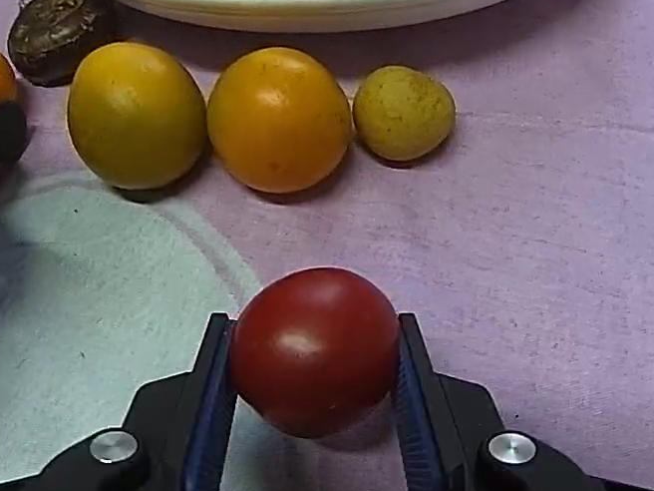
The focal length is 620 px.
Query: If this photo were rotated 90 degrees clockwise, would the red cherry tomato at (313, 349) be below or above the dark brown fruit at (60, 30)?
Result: below
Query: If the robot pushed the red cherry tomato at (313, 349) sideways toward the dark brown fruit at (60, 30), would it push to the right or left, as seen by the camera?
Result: left
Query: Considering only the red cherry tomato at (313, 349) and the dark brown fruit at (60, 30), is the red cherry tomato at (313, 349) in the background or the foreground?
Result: the foreground
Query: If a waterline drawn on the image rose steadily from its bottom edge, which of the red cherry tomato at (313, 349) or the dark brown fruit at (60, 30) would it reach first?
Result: the red cherry tomato
